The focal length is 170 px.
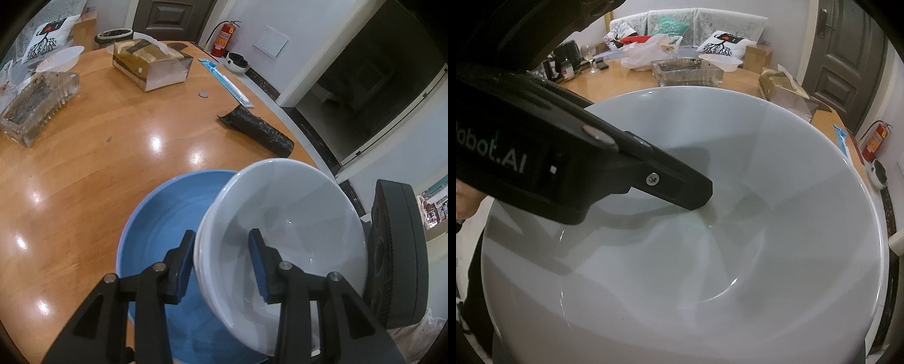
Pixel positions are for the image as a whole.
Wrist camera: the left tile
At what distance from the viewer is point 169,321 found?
0.120m

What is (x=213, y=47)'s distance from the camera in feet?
4.754

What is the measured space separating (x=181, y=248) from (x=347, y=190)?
1.603 m

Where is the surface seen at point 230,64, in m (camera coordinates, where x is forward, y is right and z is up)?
(1.310, 0.072, 1.177)

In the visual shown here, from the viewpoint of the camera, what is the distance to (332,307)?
0.155 ft

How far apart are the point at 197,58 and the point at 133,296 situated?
0.530 metres

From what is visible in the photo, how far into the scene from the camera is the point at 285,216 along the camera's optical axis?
0.151 m

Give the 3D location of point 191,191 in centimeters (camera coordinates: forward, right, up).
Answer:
(17.9, -3.4, -0.2)

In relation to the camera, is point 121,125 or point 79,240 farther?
point 121,125

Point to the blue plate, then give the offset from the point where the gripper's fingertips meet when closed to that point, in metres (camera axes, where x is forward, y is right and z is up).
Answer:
[168, 213], offset (0.034, -0.054, 0.011)

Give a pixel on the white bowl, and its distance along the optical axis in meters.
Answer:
(293,224), 0.152 meters

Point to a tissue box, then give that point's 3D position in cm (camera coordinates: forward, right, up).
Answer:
[150,66], at (20.2, -11.4, 19.3)

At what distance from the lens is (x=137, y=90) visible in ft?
0.798

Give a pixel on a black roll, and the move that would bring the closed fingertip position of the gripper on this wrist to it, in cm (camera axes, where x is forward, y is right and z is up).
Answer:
(257, 131), offset (13.5, 5.6, 12.9)

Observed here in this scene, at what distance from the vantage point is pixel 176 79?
0.271m

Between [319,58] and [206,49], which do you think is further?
[206,49]

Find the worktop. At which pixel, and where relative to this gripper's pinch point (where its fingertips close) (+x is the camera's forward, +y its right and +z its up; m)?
(84,157), offset (0.031, -0.176, 0.076)

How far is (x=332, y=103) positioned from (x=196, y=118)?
3152 mm

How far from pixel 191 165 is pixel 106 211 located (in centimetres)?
12.0

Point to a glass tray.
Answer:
(36, 106)

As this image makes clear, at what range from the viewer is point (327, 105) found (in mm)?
2222

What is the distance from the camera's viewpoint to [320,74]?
115.3cm

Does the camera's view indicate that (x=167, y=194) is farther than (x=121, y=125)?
No
